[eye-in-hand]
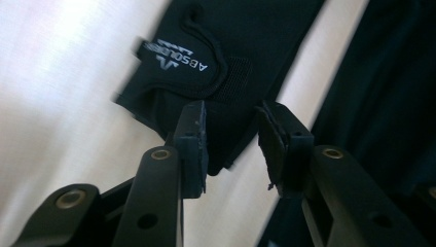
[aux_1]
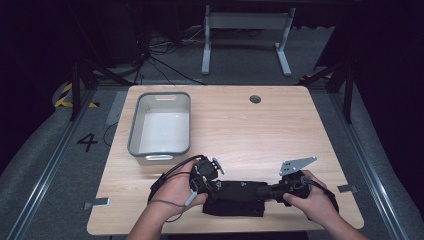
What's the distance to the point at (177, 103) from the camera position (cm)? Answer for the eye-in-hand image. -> 11.4cm
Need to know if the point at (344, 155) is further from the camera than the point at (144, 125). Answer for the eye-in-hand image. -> no
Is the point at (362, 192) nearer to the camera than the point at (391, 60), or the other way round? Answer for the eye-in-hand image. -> the point at (362, 192)
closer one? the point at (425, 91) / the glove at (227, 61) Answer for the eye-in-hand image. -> the glove at (227, 61)
